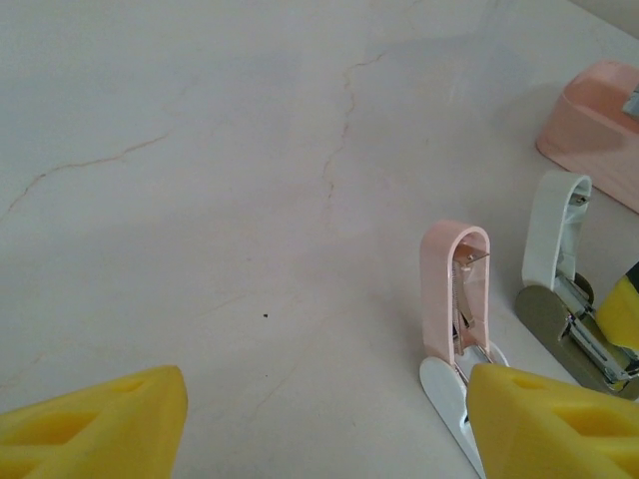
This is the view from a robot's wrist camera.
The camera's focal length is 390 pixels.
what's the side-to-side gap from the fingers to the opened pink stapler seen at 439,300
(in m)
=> 0.043 meters right.
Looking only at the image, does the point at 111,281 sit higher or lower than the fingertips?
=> The point at 111,281 is higher in the image.
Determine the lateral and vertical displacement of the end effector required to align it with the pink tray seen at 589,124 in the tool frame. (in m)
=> Move 0.181 meters right and 0.028 meters up.
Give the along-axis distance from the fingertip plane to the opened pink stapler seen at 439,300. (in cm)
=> 5.4 centimeters from the fingertips.
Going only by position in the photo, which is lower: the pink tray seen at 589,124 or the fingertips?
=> The fingertips are lower in the photo.
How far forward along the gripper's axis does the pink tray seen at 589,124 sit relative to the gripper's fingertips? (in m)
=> Roughly 0.205 meters ahead of the tips.
